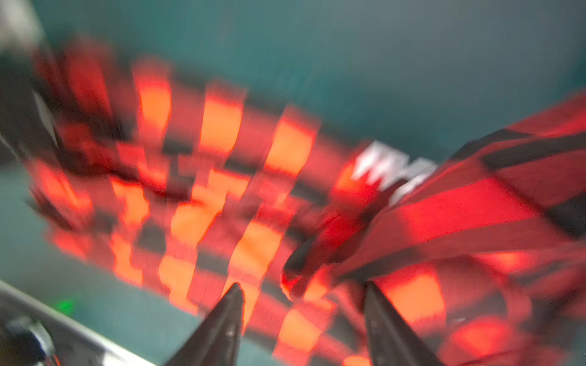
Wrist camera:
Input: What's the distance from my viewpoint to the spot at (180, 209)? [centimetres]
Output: I'd say 24.0 centimetres.
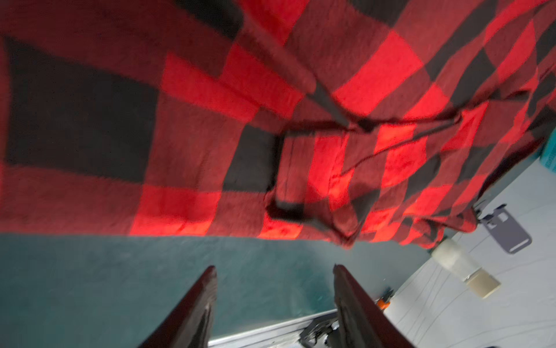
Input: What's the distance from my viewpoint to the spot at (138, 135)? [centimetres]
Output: I'd say 7.9 centimetres.
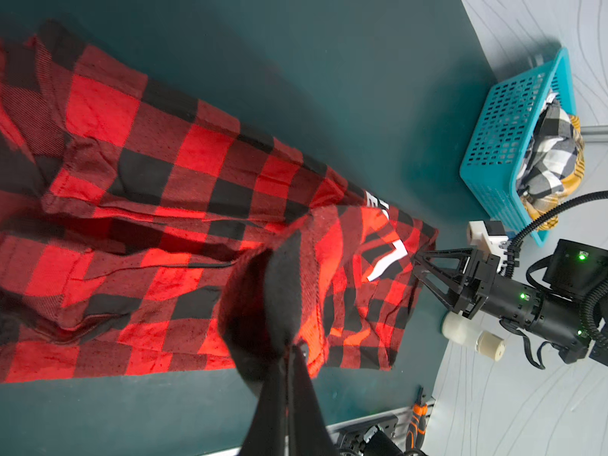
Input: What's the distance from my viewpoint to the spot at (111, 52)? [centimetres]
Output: I'd say 18.2 centimetres.
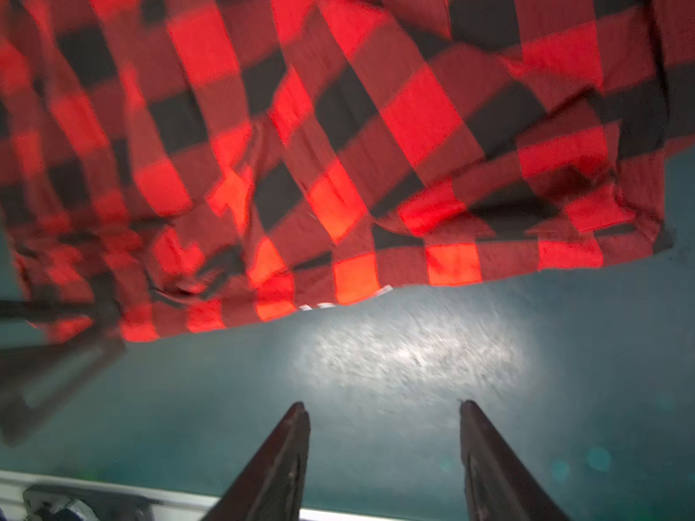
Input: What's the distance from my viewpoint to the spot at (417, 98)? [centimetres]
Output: I'd say 18.4 centimetres.
